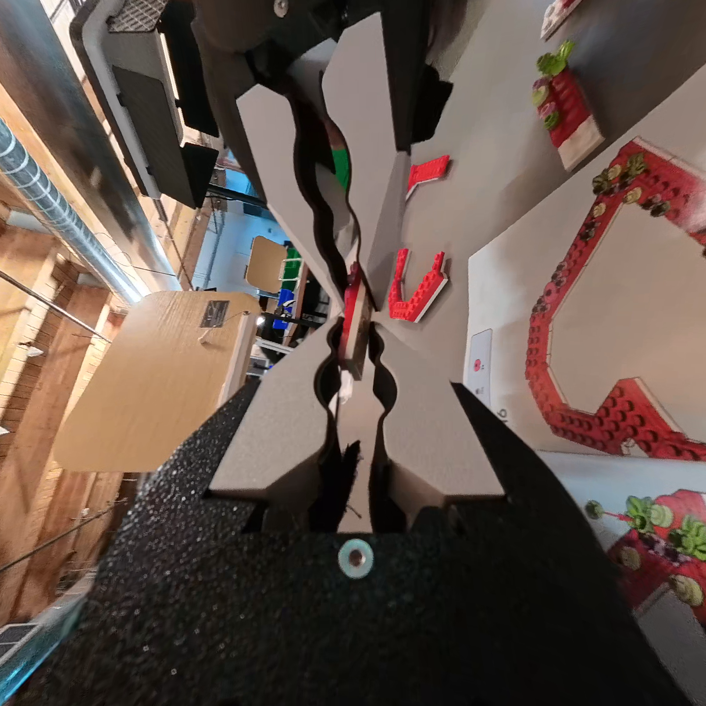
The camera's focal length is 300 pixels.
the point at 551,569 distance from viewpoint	5 cm
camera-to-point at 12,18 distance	165 cm
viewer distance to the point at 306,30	11 cm
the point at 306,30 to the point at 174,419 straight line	46 cm
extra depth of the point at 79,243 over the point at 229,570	265 cm
